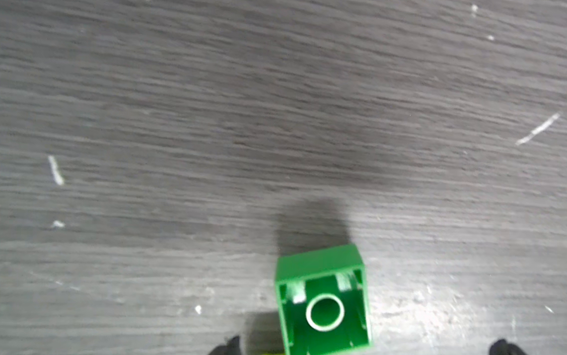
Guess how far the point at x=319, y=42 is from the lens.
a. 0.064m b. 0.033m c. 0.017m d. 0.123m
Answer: d. 0.123m
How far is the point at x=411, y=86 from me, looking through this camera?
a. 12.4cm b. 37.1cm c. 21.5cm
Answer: a. 12.4cm
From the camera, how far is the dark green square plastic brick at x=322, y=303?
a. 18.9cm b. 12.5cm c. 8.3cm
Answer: b. 12.5cm
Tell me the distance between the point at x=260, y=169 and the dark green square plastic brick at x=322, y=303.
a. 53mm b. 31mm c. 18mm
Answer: a. 53mm
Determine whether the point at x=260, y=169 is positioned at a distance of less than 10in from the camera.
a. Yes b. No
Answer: a. Yes
